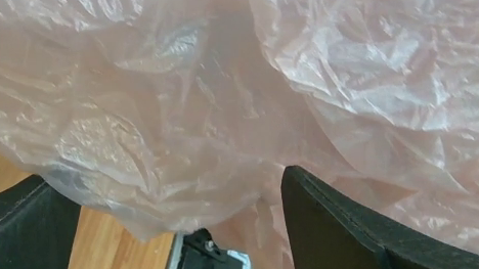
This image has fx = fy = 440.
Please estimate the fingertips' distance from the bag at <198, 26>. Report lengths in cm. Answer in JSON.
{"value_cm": 4.8}
